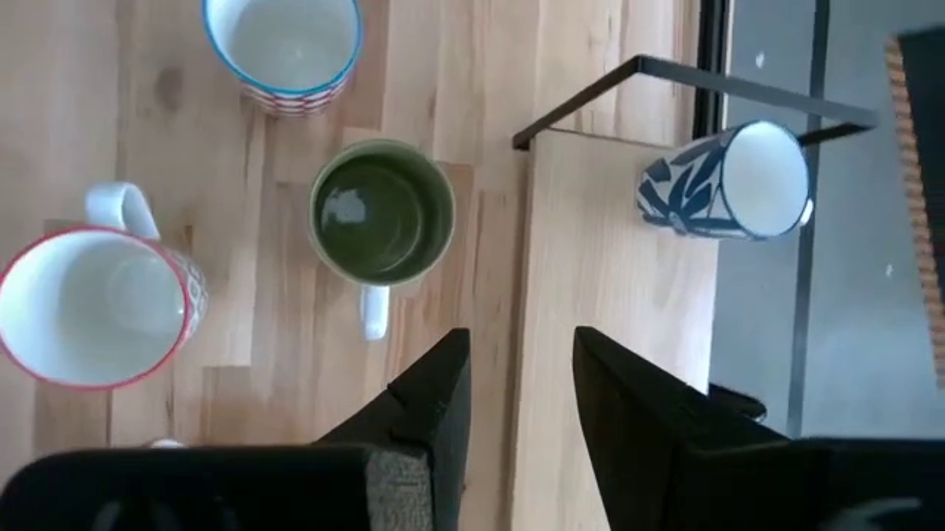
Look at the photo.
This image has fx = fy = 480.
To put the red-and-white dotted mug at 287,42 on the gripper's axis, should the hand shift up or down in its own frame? Up
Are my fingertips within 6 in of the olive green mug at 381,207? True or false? False
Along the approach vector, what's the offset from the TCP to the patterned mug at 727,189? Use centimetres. 21.9 cm
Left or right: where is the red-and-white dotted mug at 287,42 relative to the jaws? Left
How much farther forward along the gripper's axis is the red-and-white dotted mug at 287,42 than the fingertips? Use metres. 0.308 m
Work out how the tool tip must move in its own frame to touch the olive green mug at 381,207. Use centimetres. Left 9.2 cm / down 3.5 cm / forward 28.5 cm
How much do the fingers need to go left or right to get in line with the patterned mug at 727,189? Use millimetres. Right 153 mm
